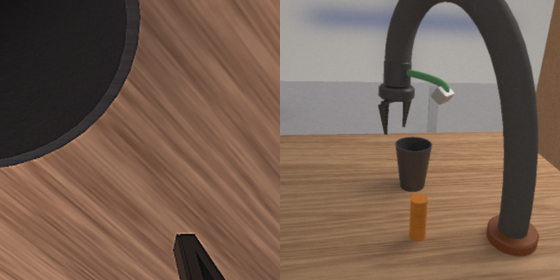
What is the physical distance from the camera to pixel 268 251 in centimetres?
36.3

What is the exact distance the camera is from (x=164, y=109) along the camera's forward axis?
11.09 inches

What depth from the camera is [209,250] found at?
355mm

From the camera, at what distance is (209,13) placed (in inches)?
9.91
